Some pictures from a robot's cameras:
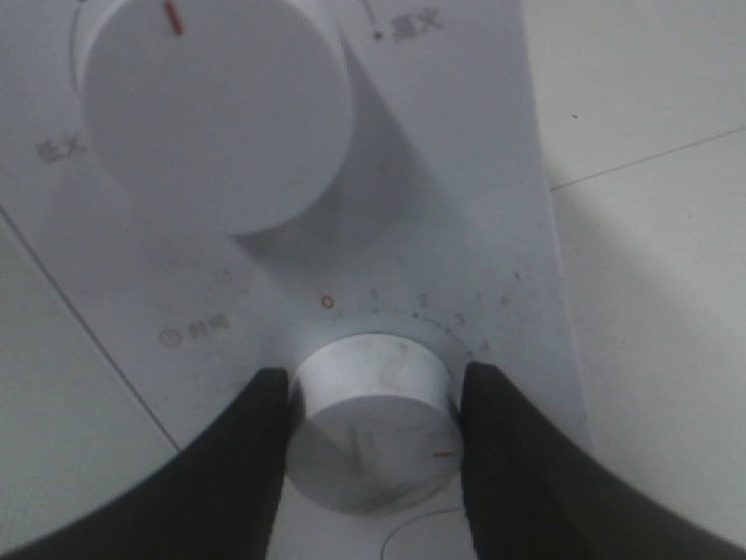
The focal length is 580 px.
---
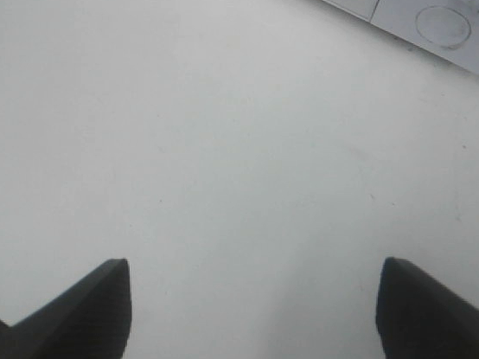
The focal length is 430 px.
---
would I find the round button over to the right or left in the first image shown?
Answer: Left
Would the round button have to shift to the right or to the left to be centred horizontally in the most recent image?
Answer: Left
